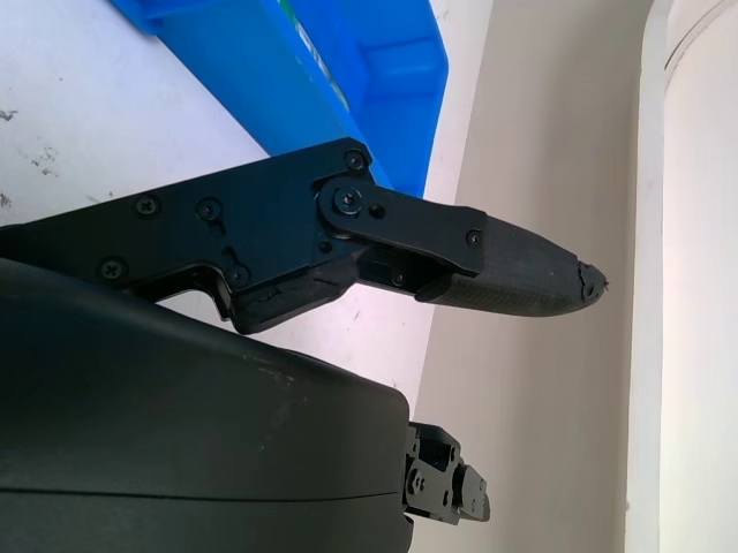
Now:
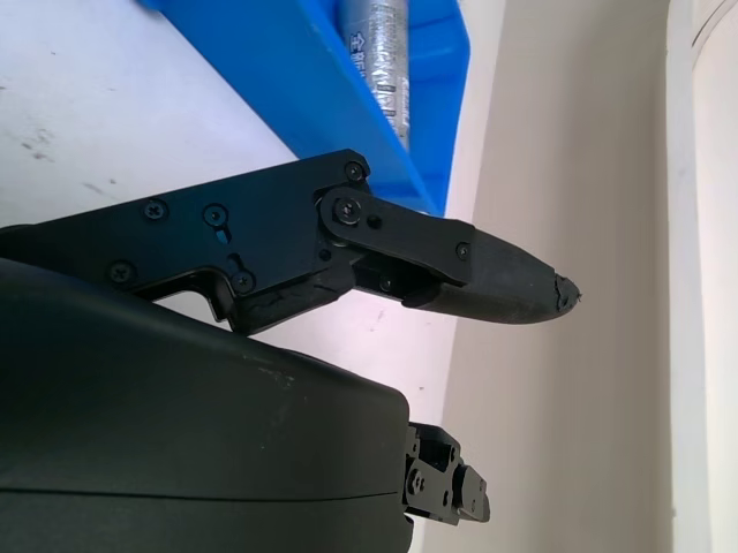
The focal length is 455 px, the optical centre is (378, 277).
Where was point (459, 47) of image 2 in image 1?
[437, 65]
